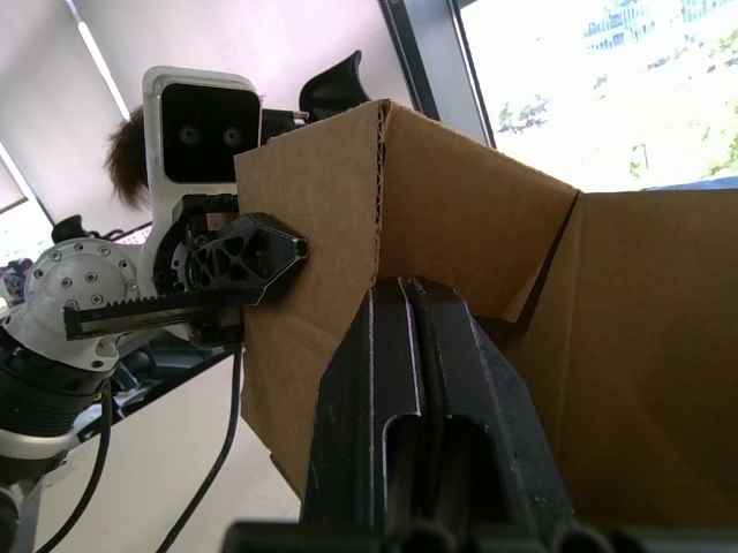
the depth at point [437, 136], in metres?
0.096 m
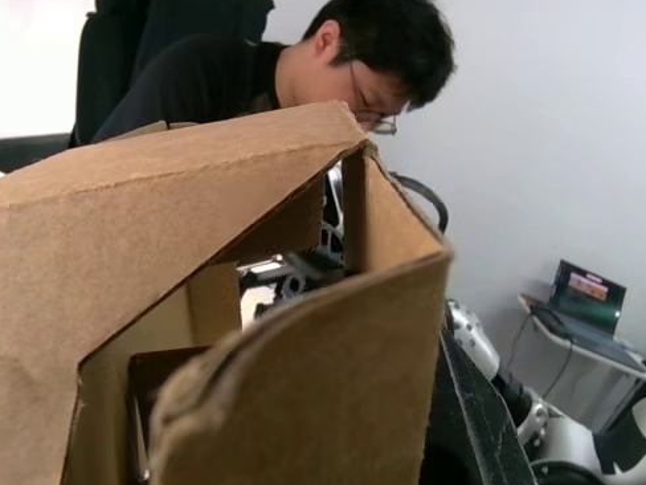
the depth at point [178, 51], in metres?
0.830 m
